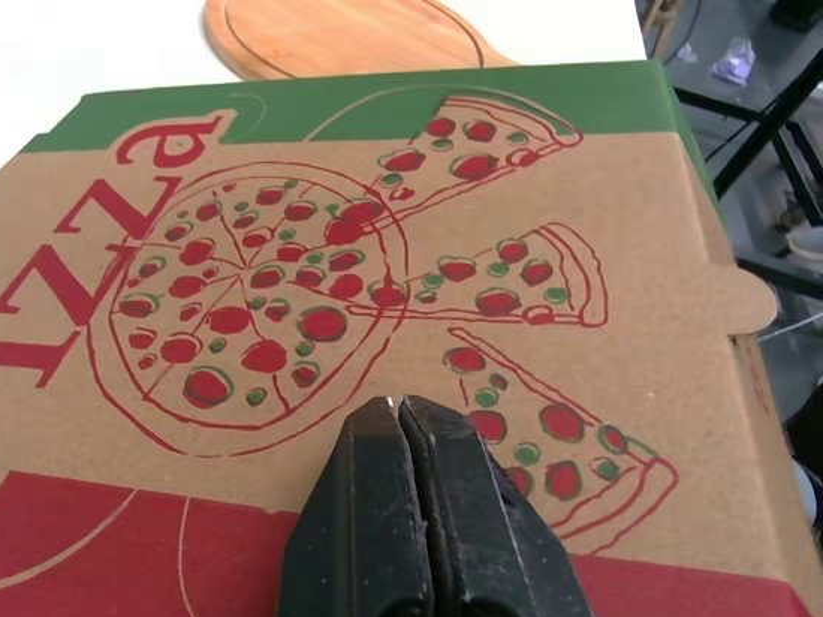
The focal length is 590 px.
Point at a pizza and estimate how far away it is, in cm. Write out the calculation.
Location: (539, 277)
Edges: (430, 268), (602, 276)
Apparent size = sqrt((602 - 430)^2 + (276 - 268)^2) = 172 px
Real size: about 3.5 cm
Distance = focal length * real size / apparent size = 590 * 3.5 / 172 = 12.0 cm
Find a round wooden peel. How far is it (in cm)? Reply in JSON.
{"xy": [265, 38], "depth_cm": 36.1}
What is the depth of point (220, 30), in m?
0.357
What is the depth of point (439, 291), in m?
0.125
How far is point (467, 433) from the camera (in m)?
0.080
